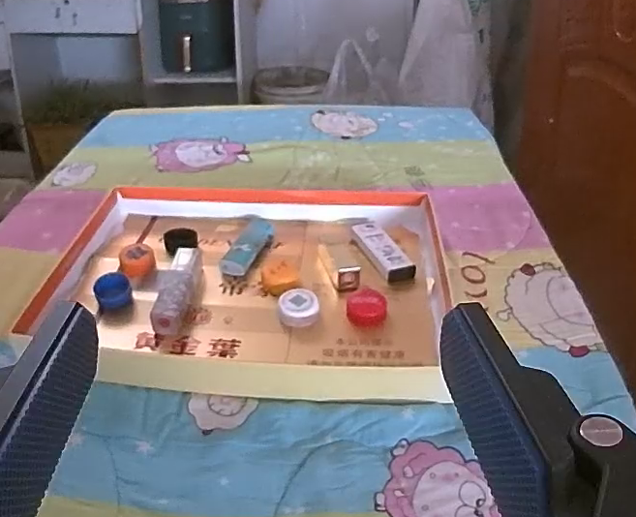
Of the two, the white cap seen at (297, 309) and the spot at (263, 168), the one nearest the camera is the white cap seen at (297, 309).
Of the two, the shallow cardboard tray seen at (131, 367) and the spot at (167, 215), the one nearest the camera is the shallow cardboard tray seen at (131, 367).
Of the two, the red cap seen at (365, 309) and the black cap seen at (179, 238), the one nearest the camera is the red cap.
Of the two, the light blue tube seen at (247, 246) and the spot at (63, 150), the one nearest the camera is the light blue tube seen at (247, 246).
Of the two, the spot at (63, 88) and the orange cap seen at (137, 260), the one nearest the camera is the orange cap seen at (137, 260).
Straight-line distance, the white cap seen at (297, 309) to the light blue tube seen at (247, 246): 0.090 m.
